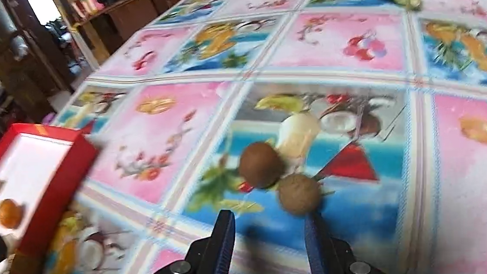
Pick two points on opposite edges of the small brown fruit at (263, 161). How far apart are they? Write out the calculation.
Actual size ~ 2.3 cm
Edges: (245, 180), (274, 150)
Size in the image = sqrt((274 - 245)**2 + (180 - 150)**2) = 42 px
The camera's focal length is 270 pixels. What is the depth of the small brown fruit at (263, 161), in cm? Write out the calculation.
Distance = focal length * actual size / size in the image = 270 * 2.3 / 42 = 14.8 cm
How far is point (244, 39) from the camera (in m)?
0.29
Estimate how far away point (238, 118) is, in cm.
20.0
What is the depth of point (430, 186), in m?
0.12
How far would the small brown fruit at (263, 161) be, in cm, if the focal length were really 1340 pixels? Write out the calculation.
Distance = focal length * actual size / size in the image = 1340 * 2.3 / 42 = 73.4 cm
